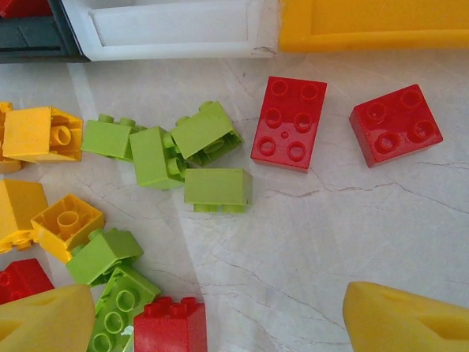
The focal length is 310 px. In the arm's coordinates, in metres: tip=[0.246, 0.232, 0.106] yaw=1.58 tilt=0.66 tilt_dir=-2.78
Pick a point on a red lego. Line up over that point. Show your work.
Red lego: at (394, 125)
Going straight down, the gripper lands at: (259, 265)
Gap right in the image ≈ 0.073 m
Gap up in the image ≈ 0.070 m
Image right, in the arm's axes = (cos(yaw), sin(yaw)) = (cos(1.58), sin(1.58)) = (-0.009, 1.000)
Image up, in the arm's axes = (-sin(yaw), cos(yaw)) = (-1.000, -0.009)
Move = gap right * image right + gap up * image up = 0.073 * (-0.009, 1.000) + 0.070 * (-1.000, -0.009) = (-0.071, 0.072) m
Target = tip + move = (0.246, 0.232) + (-0.071, 0.072) = (0.175, 0.304) m
Length of the move = sqrt((-0.071)^2 + 0.072^2) = 0.101 m
Lined up before moving (within 0.02 m)? 0.101 >= 0.02, so no
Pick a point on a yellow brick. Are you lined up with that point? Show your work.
Yellow brick: at (5, 208)
Going straight down, the gripper lands at: (259, 265)
Gap right in the image ≈ -0.160 m
Gap up in the image ≈ 0.036 m
Image right, in the arm's axes = (cos(yaw), sin(yaw)) = (cos(1.58), sin(1.58)) = (-0.009, 1.000)
Image up, in the arm's axes = (-sin(yaw), cos(yaw)) = (-1.000, -0.009)
Move = gap right * image right + gap up * image up = -0.160 * (-0.009, 1.000) + 0.036 * (-1.000, -0.009) = (-0.035, -0.160) m
Target = tip + move = (0.246, 0.232) + (-0.035, -0.160) = (0.211, 0.072) m
Length of the move = sqrt((-0.035)^2 + (-0.160)^2) = 0.164 m
Lined up (within 0.02 m)? 0.164 >= 0.02, so no
